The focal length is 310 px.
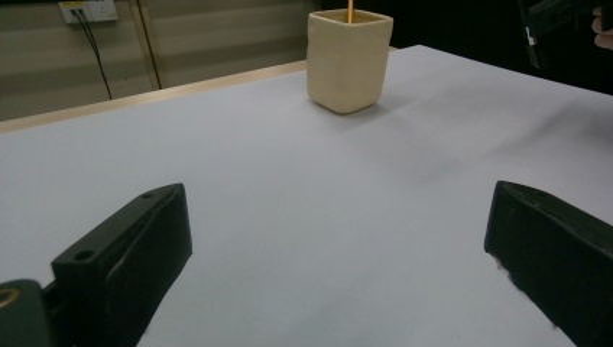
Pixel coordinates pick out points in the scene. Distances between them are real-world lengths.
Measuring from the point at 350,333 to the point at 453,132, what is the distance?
287mm

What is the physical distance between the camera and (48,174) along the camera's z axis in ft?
0.949

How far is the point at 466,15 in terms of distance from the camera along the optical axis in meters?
0.977

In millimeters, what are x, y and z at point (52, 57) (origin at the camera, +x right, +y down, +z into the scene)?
(-933, -427, 1140)

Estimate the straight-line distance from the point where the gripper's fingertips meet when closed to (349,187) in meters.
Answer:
0.176

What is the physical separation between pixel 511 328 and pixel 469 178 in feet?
0.500

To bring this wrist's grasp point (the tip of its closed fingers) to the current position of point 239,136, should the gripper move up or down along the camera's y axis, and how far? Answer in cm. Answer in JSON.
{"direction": "up", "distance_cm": 4.9}

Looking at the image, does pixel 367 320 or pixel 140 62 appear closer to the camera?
pixel 367 320

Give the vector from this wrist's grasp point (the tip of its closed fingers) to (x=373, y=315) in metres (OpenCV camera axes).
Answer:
(0.030, 0.078, 0.074)

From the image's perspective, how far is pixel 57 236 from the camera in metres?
0.230

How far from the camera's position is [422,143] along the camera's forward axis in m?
0.355

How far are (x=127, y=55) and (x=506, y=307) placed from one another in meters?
1.519

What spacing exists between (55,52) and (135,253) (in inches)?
57.79

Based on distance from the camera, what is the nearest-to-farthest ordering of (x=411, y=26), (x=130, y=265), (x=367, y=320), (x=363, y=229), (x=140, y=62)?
(x=130, y=265), (x=367, y=320), (x=363, y=229), (x=411, y=26), (x=140, y=62)

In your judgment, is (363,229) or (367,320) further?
(363,229)

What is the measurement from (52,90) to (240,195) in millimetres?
1333

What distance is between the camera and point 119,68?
1.297 m

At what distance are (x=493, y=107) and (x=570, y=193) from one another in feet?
0.614

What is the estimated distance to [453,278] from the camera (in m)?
0.211

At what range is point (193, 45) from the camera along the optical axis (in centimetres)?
145.4

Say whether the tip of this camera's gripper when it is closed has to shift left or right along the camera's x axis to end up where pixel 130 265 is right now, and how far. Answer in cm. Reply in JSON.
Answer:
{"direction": "left", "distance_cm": 4.5}

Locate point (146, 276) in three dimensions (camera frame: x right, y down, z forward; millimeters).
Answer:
(-35, 23, 68)

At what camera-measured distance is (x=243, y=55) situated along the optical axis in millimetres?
1628

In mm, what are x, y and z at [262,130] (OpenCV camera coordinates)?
(-52, -50, 366)

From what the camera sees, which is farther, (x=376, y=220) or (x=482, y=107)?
(x=482, y=107)

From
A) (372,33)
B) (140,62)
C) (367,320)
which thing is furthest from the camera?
(140,62)

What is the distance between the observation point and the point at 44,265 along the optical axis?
8.24 inches
